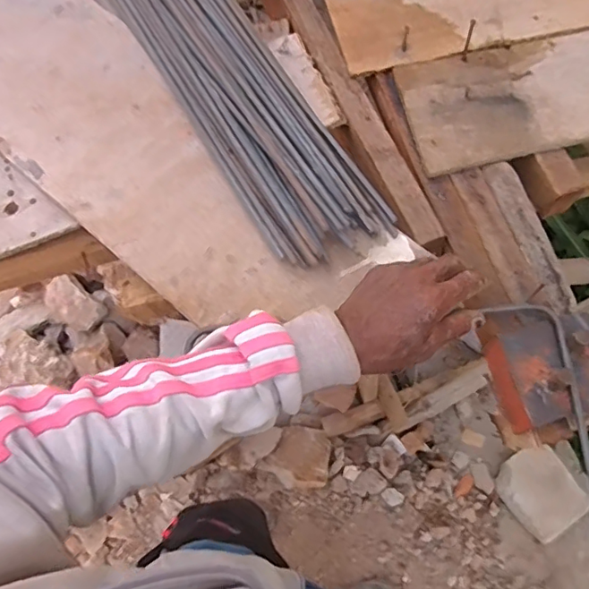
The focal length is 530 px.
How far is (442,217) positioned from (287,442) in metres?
1.029

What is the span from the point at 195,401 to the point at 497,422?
0.310 metres

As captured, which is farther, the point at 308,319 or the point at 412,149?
the point at 412,149

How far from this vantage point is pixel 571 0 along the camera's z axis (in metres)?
0.629

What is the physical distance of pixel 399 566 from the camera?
4.292ft

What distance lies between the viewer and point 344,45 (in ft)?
2.071

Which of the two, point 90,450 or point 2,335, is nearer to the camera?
point 90,450

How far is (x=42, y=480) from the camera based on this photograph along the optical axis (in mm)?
338

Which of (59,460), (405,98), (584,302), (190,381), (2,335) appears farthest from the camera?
(2,335)

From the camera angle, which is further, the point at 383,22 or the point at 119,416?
the point at 383,22

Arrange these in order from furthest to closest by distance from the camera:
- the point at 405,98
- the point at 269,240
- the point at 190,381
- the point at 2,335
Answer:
the point at 2,335 > the point at 405,98 > the point at 269,240 > the point at 190,381

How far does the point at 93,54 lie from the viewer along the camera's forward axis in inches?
25.83

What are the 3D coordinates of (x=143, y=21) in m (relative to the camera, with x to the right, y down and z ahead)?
(-0.170, -0.317, 0.656)

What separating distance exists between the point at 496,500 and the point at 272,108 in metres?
1.149

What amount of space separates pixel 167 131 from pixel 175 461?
1.213 feet

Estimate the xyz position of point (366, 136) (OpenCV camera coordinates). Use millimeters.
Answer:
(82, -176, 589)

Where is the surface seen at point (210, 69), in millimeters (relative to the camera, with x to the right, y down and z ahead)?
(-88, -246, 608)

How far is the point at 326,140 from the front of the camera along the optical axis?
57.2cm

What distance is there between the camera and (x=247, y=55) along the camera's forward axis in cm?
61.8

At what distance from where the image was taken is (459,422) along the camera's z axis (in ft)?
4.597

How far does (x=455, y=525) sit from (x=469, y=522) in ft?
0.125

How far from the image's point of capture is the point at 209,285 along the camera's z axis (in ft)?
1.727

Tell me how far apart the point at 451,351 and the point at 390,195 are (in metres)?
0.986
